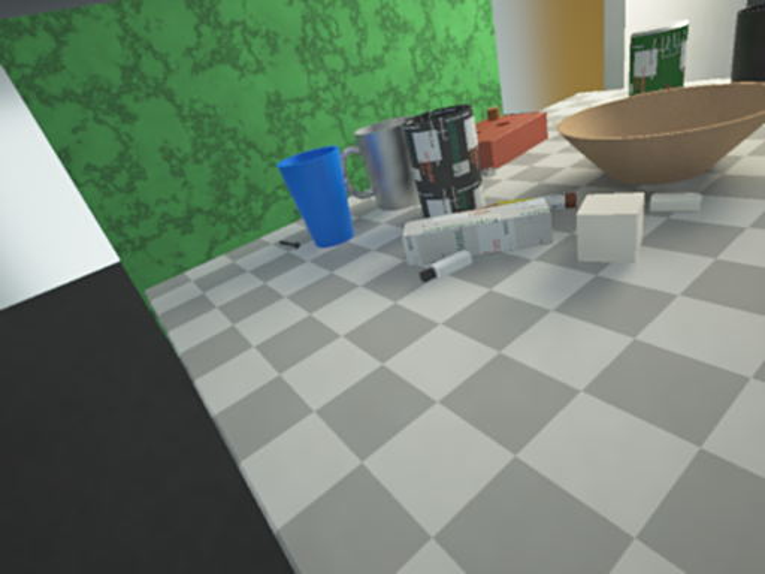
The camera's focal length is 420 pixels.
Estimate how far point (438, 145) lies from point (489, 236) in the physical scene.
0.118 m

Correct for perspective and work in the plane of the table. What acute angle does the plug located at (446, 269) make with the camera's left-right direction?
26 degrees

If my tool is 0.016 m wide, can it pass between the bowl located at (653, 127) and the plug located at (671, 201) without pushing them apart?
Yes

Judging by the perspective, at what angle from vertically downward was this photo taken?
62 degrees

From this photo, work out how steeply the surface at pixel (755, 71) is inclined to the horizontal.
88 degrees

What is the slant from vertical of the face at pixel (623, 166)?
42 degrees

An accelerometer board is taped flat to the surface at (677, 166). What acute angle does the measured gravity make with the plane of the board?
42 degrees

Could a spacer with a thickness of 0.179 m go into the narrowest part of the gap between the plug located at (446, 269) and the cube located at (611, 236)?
No

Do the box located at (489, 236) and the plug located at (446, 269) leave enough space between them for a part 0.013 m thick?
No

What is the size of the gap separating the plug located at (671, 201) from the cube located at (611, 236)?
0.050 m

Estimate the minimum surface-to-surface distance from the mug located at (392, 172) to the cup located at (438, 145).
0.021 m

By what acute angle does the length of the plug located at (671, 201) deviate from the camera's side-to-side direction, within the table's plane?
35 degrees

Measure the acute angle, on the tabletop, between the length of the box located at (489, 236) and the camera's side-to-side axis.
9 degrees

